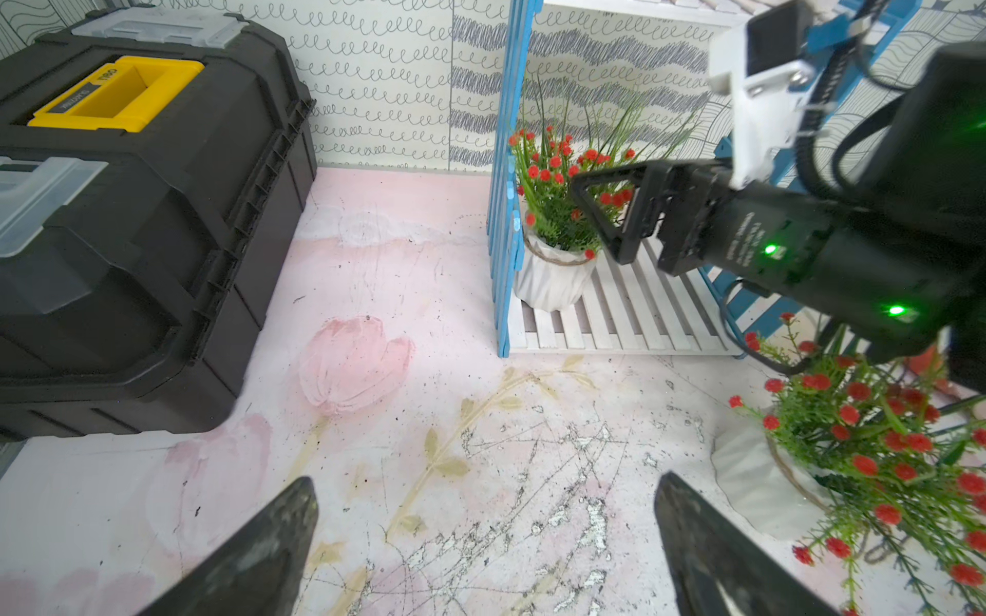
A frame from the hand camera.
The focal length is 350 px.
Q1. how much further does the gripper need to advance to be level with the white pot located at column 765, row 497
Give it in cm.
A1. 12.0

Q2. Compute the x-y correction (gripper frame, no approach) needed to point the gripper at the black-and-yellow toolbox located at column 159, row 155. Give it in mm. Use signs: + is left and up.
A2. [226, 64]

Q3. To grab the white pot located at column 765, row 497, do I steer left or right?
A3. right

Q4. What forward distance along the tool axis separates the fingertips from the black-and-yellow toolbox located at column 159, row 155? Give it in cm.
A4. 19.3

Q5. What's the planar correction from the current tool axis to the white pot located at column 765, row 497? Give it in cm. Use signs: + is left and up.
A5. [-22.6, -17.2]

